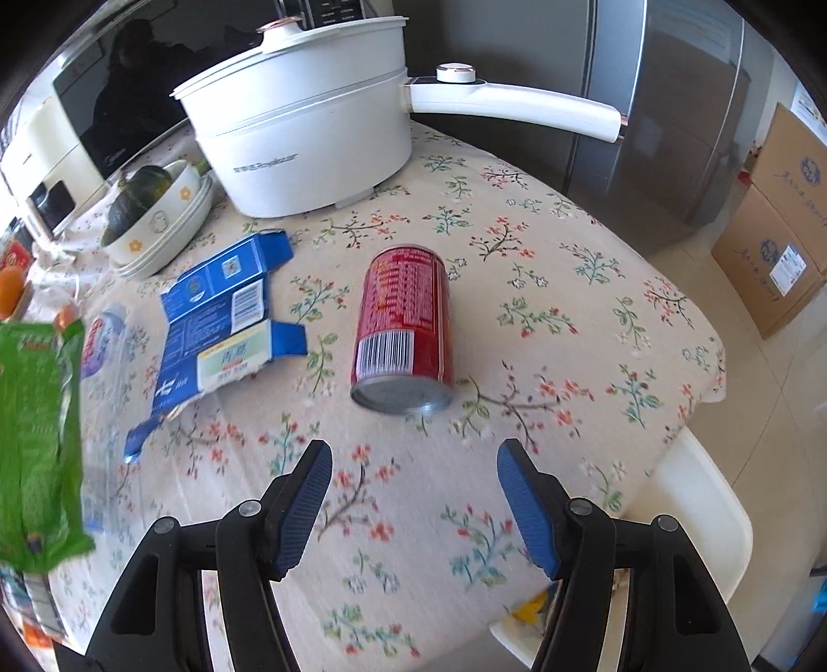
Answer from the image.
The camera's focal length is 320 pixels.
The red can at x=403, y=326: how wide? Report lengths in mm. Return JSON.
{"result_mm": 45}
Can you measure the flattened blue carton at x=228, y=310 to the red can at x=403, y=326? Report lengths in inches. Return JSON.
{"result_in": 6.6}
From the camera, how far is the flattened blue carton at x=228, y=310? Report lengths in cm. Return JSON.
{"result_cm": 22.2}
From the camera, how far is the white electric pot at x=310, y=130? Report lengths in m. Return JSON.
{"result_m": 0.186}
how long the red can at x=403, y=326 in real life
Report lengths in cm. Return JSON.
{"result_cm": 9.4}
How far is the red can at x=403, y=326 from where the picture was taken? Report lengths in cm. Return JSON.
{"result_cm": 14.4}
